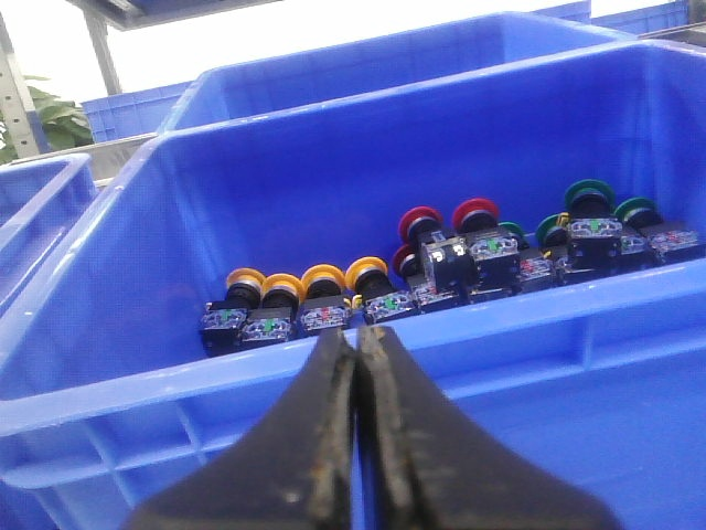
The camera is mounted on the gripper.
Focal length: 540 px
- Estimate the real-world distance between pixel <49, 207> and pixel <130, 346>.
- 124 mm
- So how far is pixel <683, 285> from pixel <568, 395>?
- 54 mm
- Where along the depth axis is pixel <568, 395>, counting from the camera?
- 192 mm
- What is the depth value of pixel <683, 285>?
- 168 mm
- What's the length of the vector from pixel <494, 315> to pixel <331, 430>?
- 103 mm
- Check whether the distance from the camera to pixel <446, 371> is below 400 mm.
- yep
- i need the depth for pixel <49, 207>
- 358 mm
